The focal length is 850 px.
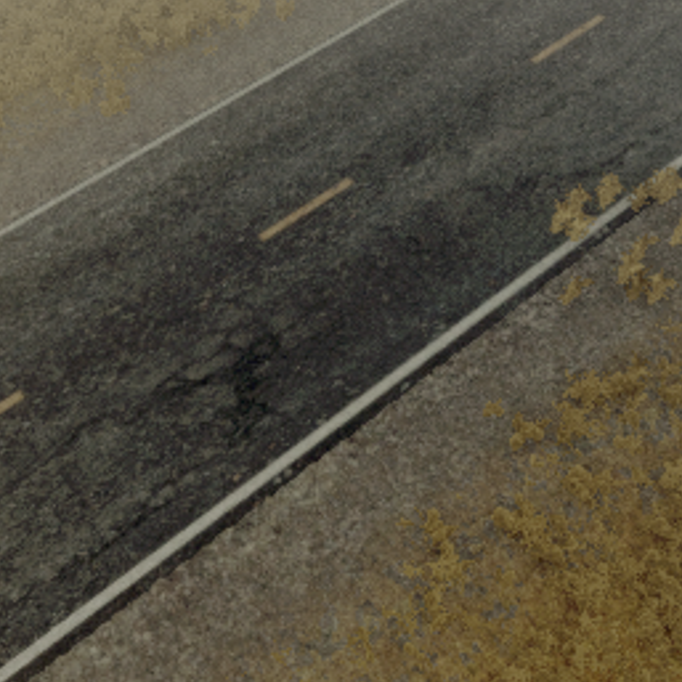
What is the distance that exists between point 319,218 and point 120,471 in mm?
6053

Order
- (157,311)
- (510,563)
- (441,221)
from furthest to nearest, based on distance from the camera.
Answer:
1. (441,221)
2. (157,311)
3. (510,563)

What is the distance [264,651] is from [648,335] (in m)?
8.06

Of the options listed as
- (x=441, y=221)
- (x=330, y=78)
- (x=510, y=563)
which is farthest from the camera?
(x=330, y=78)

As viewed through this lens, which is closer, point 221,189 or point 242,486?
point 242,486

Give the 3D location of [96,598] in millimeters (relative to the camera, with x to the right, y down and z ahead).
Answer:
(-3533, 3659, 12023)

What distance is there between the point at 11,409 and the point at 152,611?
4.03 m

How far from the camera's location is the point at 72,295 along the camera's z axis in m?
14.8

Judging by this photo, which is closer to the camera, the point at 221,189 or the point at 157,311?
the point at 157,311

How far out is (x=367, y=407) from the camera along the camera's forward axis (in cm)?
1401

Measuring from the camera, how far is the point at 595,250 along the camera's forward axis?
52.9ft

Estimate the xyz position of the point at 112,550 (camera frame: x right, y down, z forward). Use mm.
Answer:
(-3408, 3072, 12389)

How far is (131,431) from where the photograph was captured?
1339 cm

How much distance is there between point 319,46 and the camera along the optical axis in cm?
1910

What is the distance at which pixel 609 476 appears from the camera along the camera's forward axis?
13.4 m

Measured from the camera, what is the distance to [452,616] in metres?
12.3

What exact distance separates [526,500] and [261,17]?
13.0 metres

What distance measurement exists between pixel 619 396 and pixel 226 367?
6136 mm

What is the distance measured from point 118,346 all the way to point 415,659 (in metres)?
6.60

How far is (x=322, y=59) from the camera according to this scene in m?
18.8

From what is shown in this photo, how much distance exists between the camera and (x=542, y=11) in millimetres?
19658

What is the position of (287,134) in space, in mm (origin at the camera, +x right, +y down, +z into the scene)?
(-1159, -4291, 17331)

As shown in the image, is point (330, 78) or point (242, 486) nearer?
point (242, 486)
